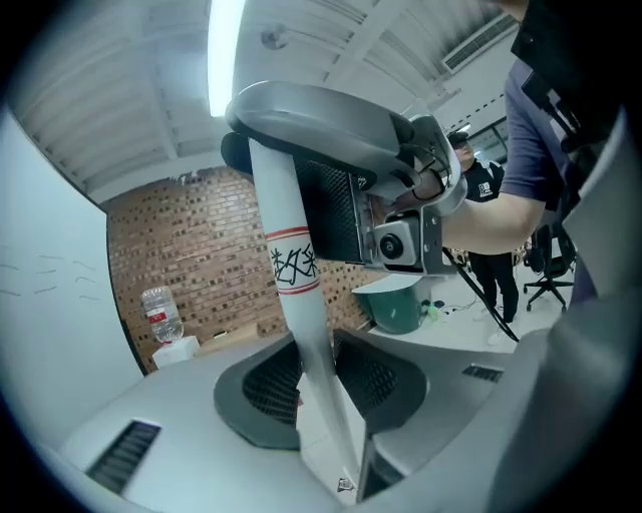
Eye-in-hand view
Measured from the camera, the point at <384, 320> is 1459 mm away.
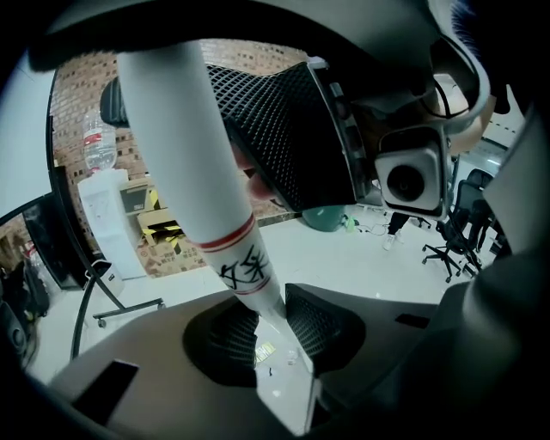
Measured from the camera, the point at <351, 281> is 862 mm away.
